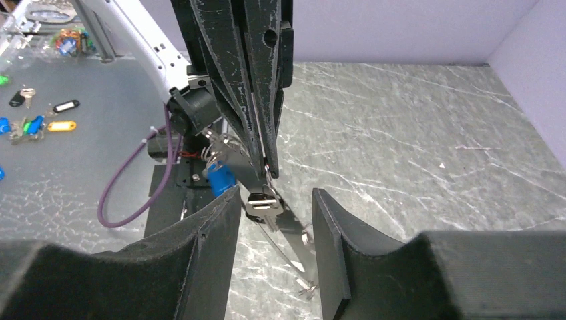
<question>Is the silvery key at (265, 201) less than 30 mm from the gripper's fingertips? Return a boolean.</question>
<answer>false</answer>
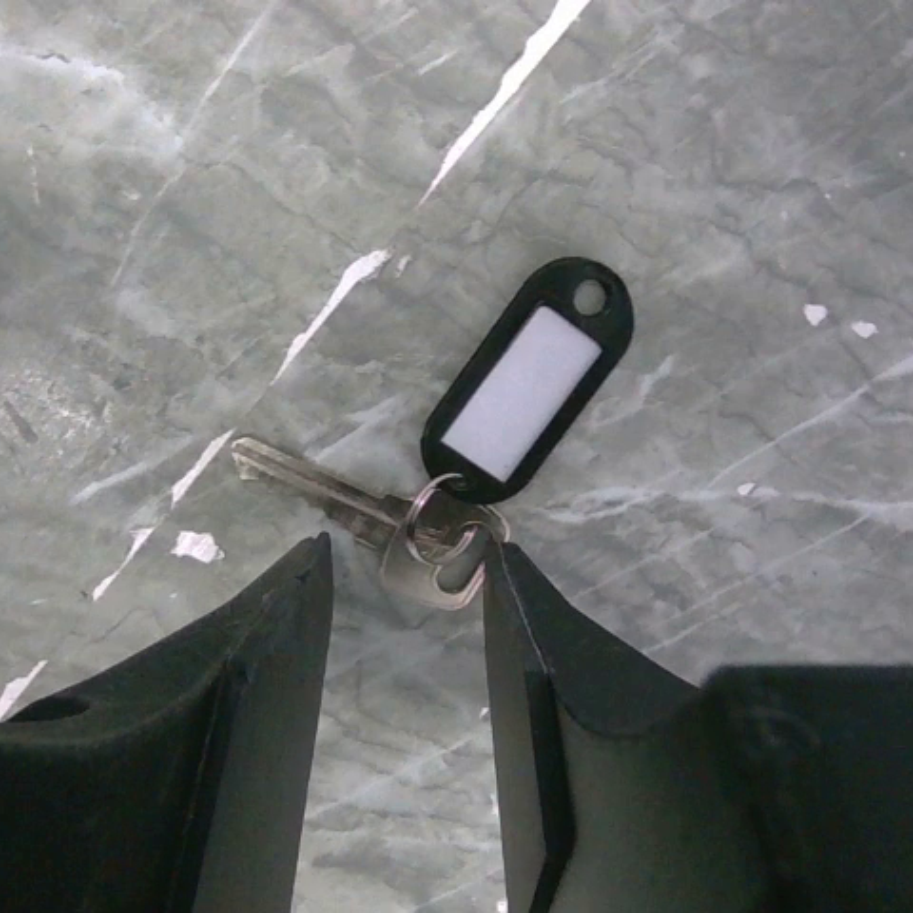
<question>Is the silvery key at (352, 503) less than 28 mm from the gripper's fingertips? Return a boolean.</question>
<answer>true</answer>
